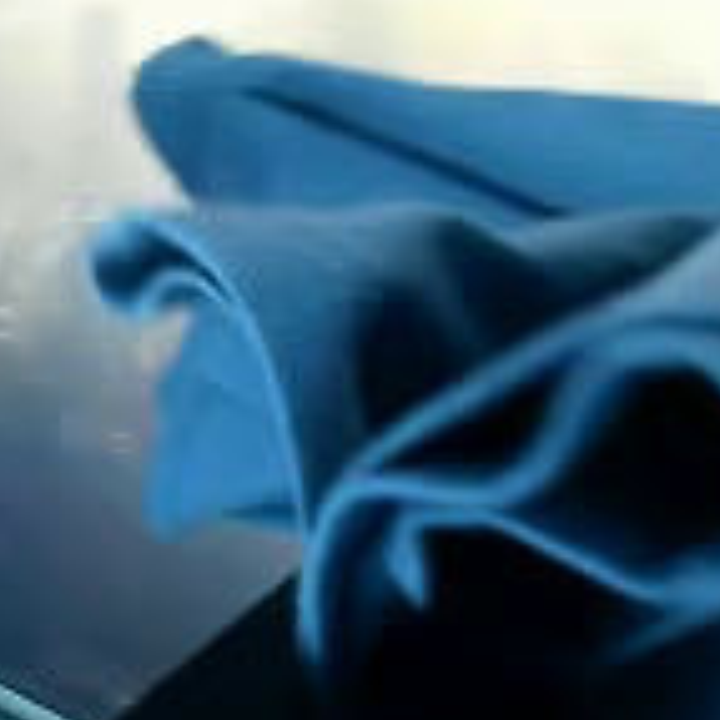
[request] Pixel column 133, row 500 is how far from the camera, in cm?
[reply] 51.5 cm
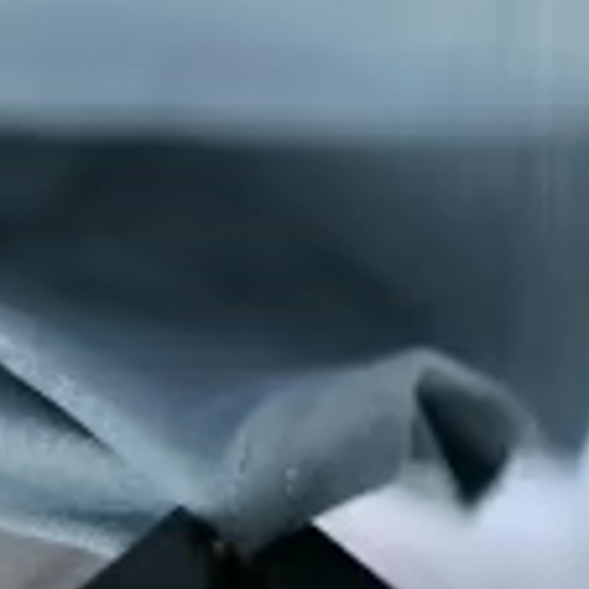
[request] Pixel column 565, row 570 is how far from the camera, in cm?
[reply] 26.9 cm
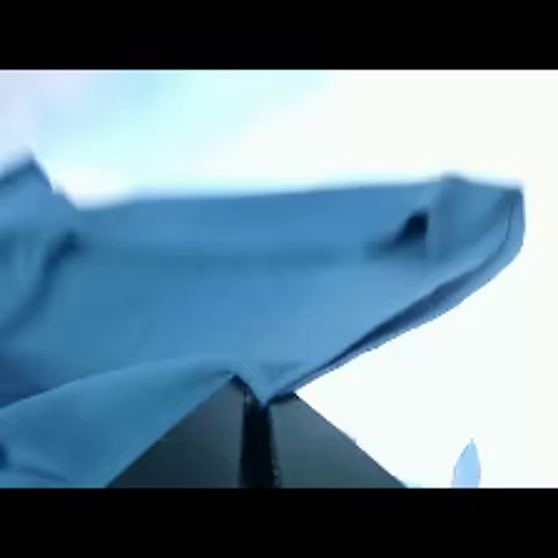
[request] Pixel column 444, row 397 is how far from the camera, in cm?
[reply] 42.8 cm
